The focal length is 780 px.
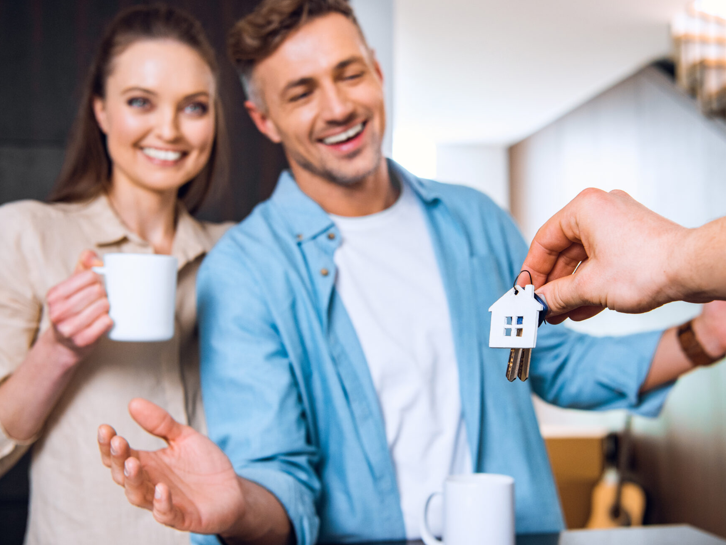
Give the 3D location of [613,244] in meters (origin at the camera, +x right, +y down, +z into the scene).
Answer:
(0.20, -0.02, 0.61)

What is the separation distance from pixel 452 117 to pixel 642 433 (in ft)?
9.59

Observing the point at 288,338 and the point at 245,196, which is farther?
the point at 245,196

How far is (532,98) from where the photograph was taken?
18.5 ft

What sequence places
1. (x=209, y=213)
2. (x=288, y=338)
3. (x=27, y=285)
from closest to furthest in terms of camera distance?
(x=288, y=338) → (x=27, y=285) → (x=209, y=213)

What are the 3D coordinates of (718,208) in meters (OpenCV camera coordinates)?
(1.88, -0.34, 3.99)

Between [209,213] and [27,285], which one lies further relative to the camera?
[209,213]

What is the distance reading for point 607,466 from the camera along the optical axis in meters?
4.72

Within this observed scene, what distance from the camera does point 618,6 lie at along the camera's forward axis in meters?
3.77

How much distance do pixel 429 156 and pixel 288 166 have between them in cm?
539

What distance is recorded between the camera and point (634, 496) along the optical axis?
434 centimetres

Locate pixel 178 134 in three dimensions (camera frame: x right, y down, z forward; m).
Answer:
(-0.39, -0.29, 1.68)

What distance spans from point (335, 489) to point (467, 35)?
3499mm

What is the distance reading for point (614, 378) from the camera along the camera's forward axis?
1295mm

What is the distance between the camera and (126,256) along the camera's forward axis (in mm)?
1141

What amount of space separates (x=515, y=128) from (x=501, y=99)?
3.45 ft

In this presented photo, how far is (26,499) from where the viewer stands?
2.18m

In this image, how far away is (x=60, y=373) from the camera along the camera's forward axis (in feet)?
4.16

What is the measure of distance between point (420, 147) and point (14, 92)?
5547 millimetres

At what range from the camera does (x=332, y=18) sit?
1525mm

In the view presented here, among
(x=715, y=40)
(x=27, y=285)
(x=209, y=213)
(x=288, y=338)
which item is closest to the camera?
(x=288, y=338)

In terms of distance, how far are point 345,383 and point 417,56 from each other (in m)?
3.75

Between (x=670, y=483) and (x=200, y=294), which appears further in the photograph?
(x=670, y=483)
